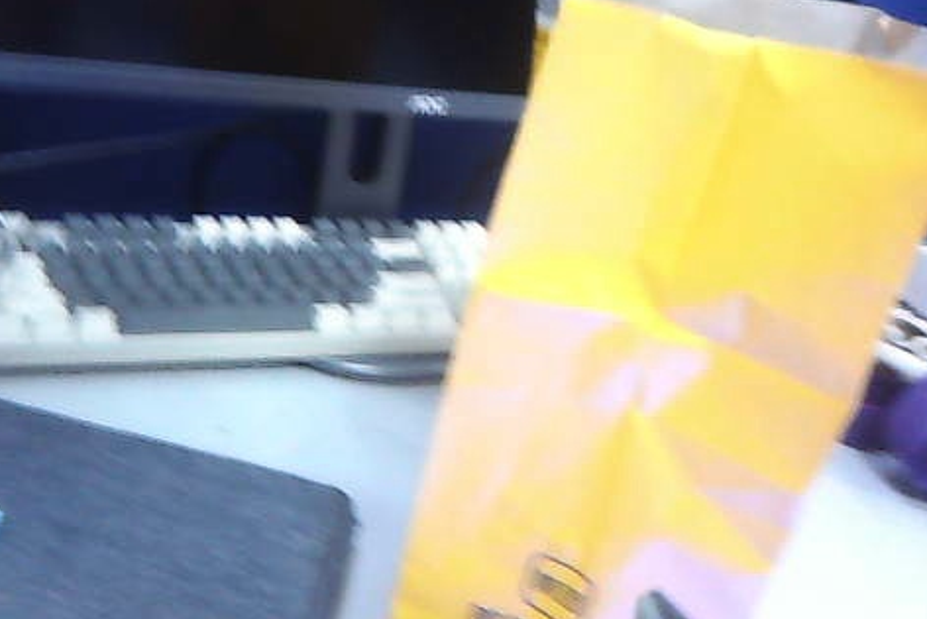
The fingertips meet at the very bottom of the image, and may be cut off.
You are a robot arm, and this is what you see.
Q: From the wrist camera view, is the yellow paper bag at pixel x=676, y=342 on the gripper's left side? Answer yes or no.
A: no
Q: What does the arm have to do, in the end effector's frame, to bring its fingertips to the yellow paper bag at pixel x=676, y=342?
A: 84 mm to the right, 52 mm down, 122 mm forward
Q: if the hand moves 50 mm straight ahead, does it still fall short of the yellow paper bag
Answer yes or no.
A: yes
